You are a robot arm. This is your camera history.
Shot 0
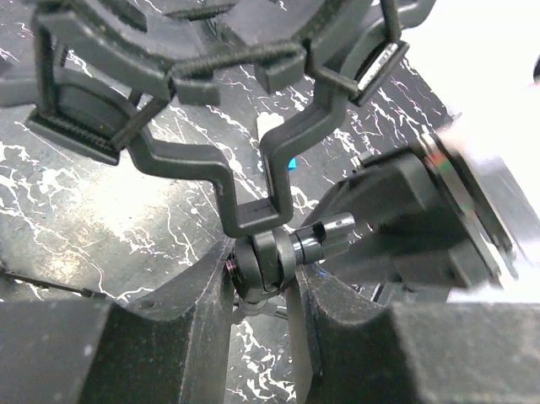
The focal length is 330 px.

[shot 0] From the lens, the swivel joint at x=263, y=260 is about 10.8 centimeters away.
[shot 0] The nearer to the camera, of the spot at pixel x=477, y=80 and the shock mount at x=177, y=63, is the shock mount at x=177, y=63.
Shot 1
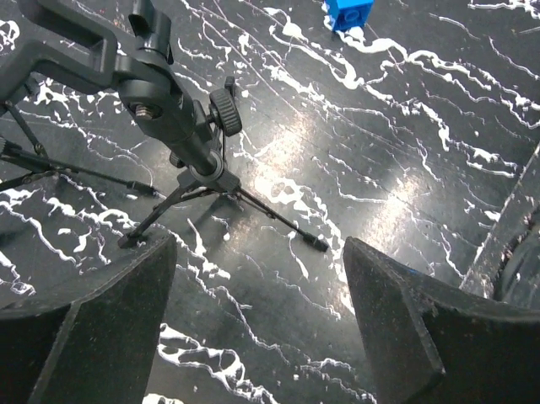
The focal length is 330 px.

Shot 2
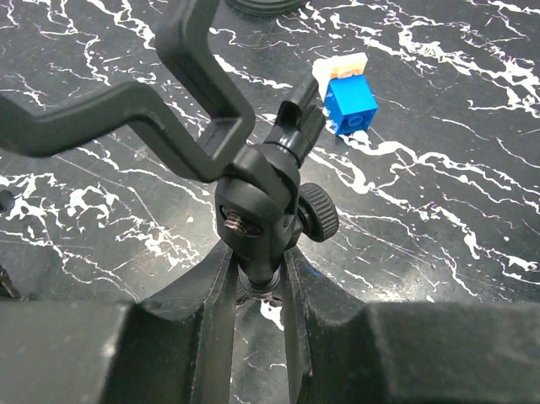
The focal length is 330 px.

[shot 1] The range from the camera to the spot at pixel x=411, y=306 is 8.5 centimeters.
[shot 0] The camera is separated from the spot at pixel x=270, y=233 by 10.7 centimeters.
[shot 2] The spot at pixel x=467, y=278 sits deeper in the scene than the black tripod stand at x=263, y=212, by 16.9 centimeters.
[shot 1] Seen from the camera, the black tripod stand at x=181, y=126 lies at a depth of 13.4 centimeters.
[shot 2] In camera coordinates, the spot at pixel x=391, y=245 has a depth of 27.0 centimeters.
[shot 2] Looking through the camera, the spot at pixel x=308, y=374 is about 7.0 centimeters away.
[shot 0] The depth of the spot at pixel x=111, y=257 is 33.6 centimeters.
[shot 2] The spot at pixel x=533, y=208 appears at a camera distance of 28.0 centimeters.
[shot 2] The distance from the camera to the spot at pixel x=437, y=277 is 26.0 centimeters.
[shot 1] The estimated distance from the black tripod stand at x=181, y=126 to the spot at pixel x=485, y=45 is 33.0 centimeters.
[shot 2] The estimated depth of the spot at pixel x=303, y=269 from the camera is 10.2 centimeters.
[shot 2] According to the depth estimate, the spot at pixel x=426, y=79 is 33.1 centimeters from the camera.
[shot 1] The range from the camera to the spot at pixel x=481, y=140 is 30.3 centimeters.
